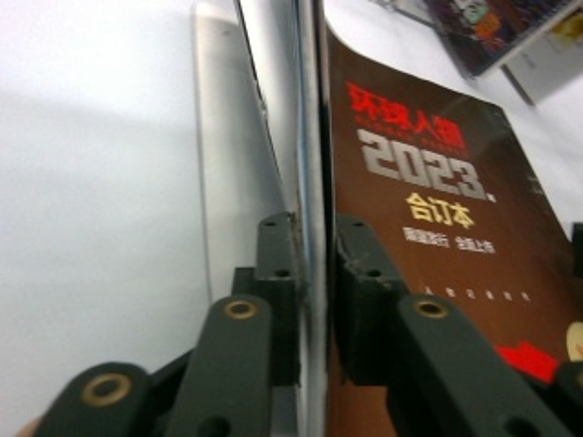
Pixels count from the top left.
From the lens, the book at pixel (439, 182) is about 19 centimeters away.
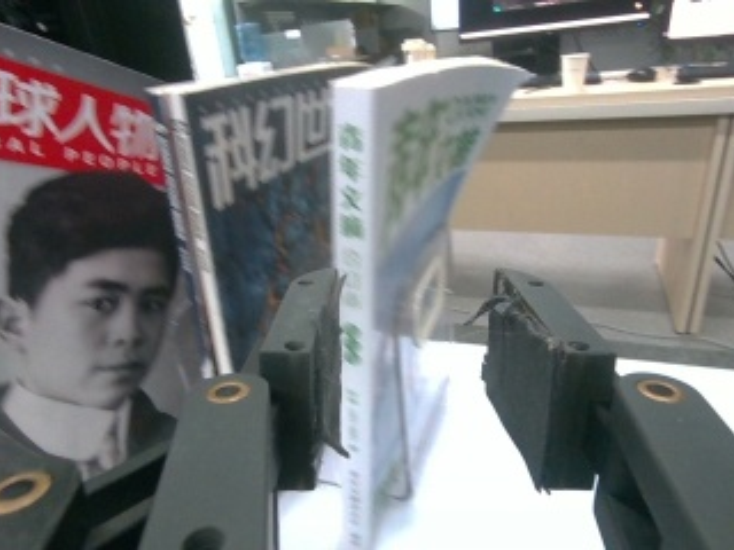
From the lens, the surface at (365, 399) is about 23 centimeters away.
